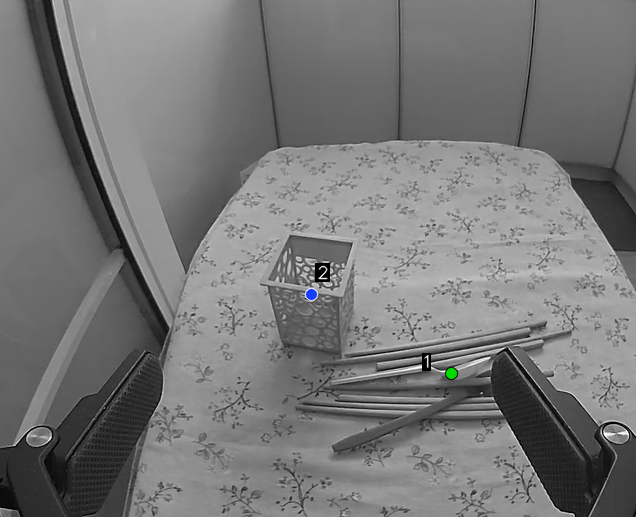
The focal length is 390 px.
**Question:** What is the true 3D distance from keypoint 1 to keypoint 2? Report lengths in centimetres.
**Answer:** 16 centimeters

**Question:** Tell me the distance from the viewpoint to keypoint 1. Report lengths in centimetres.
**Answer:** 36 centimeters

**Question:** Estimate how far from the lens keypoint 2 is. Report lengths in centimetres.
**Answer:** 35 centimeters

